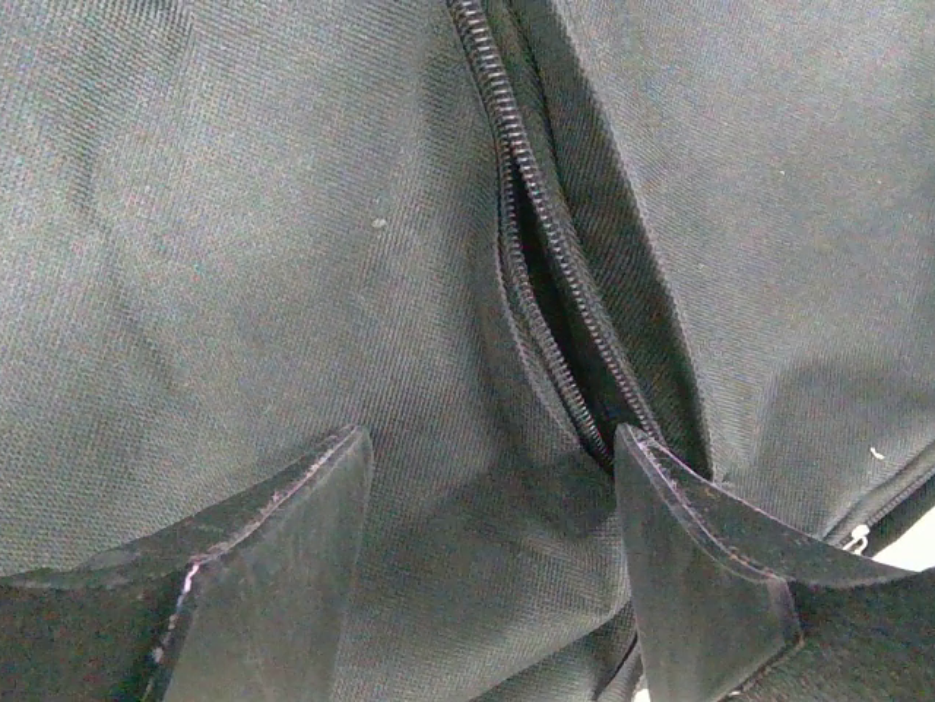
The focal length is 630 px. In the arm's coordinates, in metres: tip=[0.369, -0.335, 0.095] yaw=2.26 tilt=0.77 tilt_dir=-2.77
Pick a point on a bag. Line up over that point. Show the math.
Bag: pixel (462, 321)
Spot straight below the gripper: (490, 437)
Offset right in the picture ≈ -0.006 m
Offset up in the picture ≈ 0.027 m
Picture right, in the arm's axes = (cos(yaw), sin(yaw)) = (cos(2.26), sin(2.26)) = (-0.636, 0.772)
Picture up, in the arm's axes = (-sin(yaw), cos(yaw)) = (-0.772, -0.636)
Move = offset right × picture right + offset up × picture up = -0.006 × (-0.636, 0.772) + 0.027 × (-0.772, -0.636) = (-0.017, -0.022) m
New position = tip + move = (0.369, -0.335) + (-0.017, -0.022) = (0.352, -0.357) m
Length of the move = √((-0.017)² + (-0.022)²) = 0.028 m
Already lined up (within 0.02 m)? 0.028 ≥ 0.02, so no
